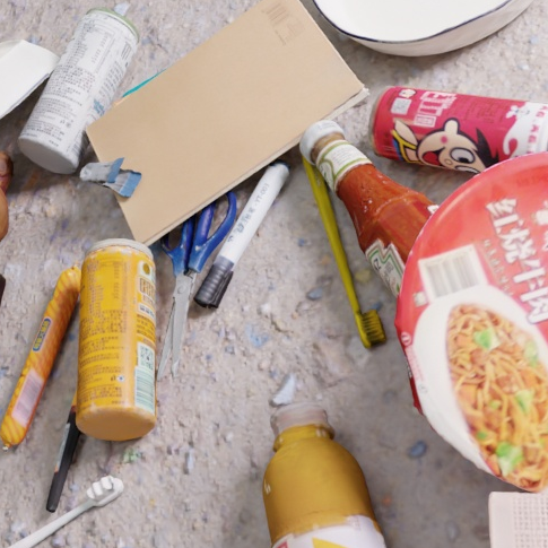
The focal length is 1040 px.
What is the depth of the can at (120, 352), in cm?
77.5
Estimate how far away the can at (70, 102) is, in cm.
92.8
